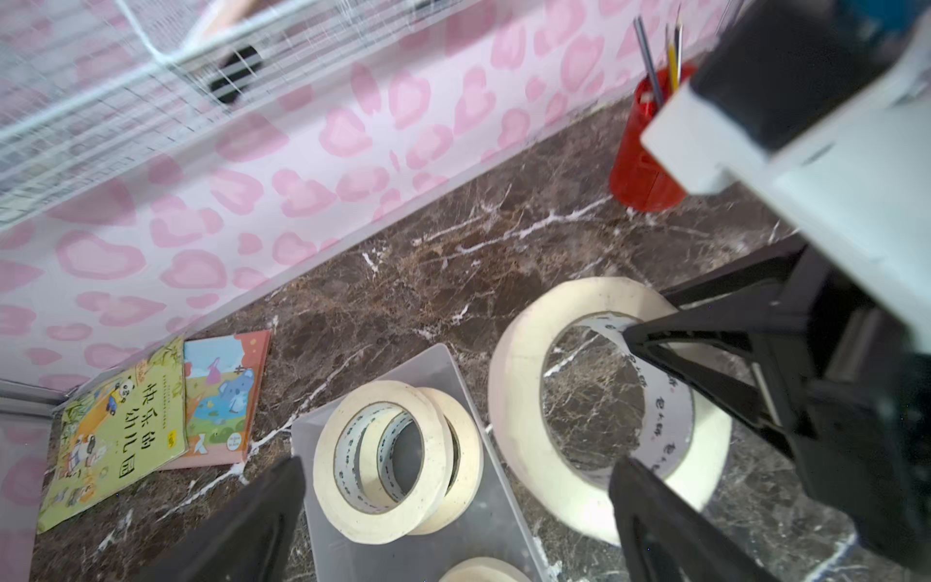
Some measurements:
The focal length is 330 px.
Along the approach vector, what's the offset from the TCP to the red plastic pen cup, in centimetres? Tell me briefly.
33 cm forward.
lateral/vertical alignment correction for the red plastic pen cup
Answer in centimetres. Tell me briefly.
Move 22 cm right and 1 cm up to align with the red plastic pen cup.
